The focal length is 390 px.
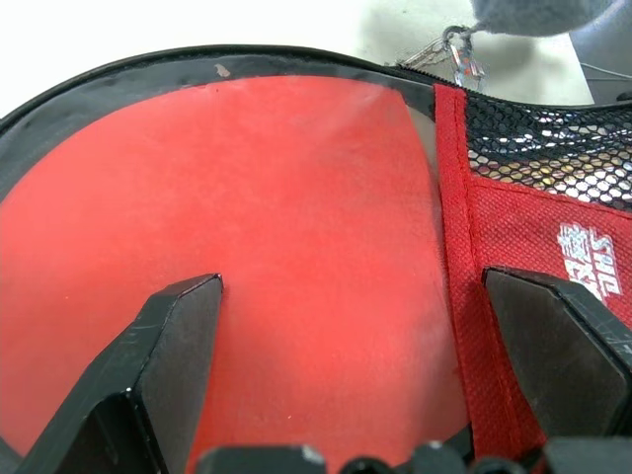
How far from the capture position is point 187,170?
0.121 metres

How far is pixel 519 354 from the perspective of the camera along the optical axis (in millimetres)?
85

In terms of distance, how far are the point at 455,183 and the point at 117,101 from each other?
11.7 centimetres

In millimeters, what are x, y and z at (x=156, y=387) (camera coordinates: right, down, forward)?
(-27, 25, 64)

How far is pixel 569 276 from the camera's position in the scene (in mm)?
111

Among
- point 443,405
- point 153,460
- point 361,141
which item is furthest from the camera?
point 361,141

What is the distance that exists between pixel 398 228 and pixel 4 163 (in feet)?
0.398

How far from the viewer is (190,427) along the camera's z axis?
0.252 feet

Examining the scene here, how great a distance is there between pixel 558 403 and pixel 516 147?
0.092 meters

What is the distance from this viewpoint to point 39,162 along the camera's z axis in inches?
4.65

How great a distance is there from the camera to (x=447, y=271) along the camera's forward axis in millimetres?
112

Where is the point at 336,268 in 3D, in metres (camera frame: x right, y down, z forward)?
(0.006, 0.008, 0.109)

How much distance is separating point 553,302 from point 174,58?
14.4 cm

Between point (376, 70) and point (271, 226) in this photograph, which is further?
point (376, 70)

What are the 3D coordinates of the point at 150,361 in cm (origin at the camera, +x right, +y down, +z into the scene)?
(-2.7, 2.0, 6.4)

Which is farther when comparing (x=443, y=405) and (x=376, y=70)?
(x=376, y=70)

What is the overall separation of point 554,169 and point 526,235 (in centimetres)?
3.4

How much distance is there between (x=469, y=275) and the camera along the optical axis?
0.109 m

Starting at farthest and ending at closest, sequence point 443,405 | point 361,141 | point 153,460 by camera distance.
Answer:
point 361,141 > point 443,405 > point 153,460

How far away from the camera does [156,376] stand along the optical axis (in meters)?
0.065

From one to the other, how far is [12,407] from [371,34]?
19.5 centimetres

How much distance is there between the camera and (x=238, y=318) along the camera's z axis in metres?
0.101
